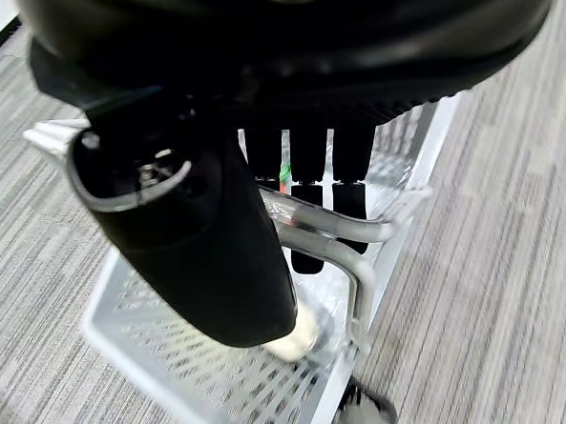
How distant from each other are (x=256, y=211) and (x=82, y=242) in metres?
0.955

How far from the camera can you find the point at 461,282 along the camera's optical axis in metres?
0.555

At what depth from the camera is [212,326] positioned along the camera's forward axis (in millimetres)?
72

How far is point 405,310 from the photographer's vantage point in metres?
0.557

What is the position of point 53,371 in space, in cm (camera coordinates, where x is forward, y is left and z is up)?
(68.1, 55.3, -38.5)

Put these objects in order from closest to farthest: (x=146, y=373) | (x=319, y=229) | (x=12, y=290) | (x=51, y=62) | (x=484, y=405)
(x=51, y=62), (x=319, y=229), (x=146, y=373), (x=484, y=405), (x=12, y=290)

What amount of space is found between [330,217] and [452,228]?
0.599m

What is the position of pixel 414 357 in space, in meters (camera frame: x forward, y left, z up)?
(0.521, -0.245, -0.272)

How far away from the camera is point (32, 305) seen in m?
0.774

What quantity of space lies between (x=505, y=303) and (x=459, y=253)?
0.115 meters

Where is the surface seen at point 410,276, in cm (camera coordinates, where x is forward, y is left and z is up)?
(58.1, -26.3, -13.4)

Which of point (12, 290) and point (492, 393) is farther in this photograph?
point (12, 290)

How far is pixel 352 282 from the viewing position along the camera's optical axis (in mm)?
144

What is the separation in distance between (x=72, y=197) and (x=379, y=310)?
952 mm

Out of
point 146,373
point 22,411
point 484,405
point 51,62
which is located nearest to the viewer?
point 51,62

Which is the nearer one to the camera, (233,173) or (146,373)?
(233,173)

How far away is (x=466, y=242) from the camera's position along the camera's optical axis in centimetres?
58.3

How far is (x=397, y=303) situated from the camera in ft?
1.855

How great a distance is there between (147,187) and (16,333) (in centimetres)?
103.2

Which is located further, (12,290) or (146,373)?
(12,290)

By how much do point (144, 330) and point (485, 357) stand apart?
1.841ft

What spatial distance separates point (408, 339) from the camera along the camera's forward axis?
1.757 ft

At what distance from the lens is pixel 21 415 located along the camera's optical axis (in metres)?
0.651
